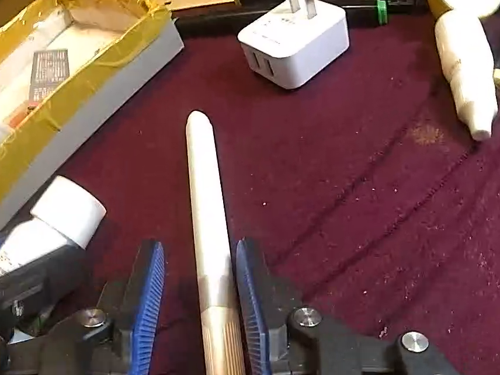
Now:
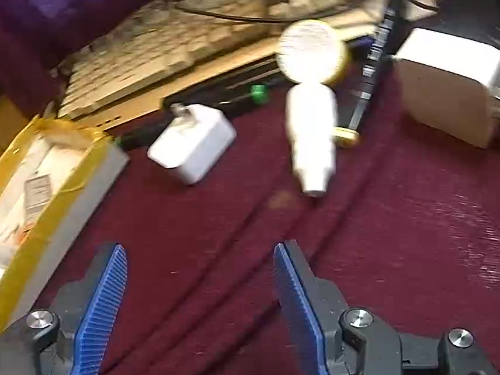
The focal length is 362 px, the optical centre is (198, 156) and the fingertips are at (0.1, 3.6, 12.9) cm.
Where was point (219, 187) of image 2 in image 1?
[329, 103]
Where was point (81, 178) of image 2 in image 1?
[123, 53]
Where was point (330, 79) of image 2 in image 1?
[488, 18]
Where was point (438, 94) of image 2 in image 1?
out of view
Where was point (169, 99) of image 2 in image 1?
out of view
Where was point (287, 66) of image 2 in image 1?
out of view
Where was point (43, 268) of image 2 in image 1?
[46, 161]
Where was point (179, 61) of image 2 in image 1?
out of view
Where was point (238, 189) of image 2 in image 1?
[358, 110]
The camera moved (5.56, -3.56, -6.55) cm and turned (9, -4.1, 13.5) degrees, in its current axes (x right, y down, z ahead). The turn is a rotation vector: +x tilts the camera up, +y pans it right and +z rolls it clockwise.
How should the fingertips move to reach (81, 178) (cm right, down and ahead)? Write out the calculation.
Match in image 1: (123, 53)
Lens distortion: small
With the camera's turn undone = (123, 53) rotated by (-9, 4.1, -13.5) degrees = (137, 129)
Disparity in x = 137 - 81 = 56 px
Pixels from centre = 137 - 198 = -61 px
Depth = (focal length × move right - pixels from centre × move ahead) / disparity = (362 × 5.56 - (-61) × (-6.55)) / 56 = (2012.72 - 399.55) / 56 = 1613.17 / 56 = 28.8 cm
Right of the camera ≈ -9.7 cm
Down from the camera ≈ 1.8 cm
From the fingertips = (right, down, depth) - fingertips = (-9.7, 1.8, 28.8) - (0.1, 3.6, 12.9) = (-9.8, -1.8, 15.9) cm
Between the fingers? no
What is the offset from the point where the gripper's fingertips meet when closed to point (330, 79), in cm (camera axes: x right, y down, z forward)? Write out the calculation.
Match in image 1: (488, 18)
Lens distortion: too large to triangulate
Depth ≈ 19.1 cm
Right of the camera ≈ 7.4 cm
Down from the camera ≈ -4.3 cm
From the fingertips = (right, down, depth) - fingertips = (7.4, -4.3, 19.1) - (0.1, 3.6, 12.9) = (7.3, -7.9, 6.2) cm
Between the fingers? no
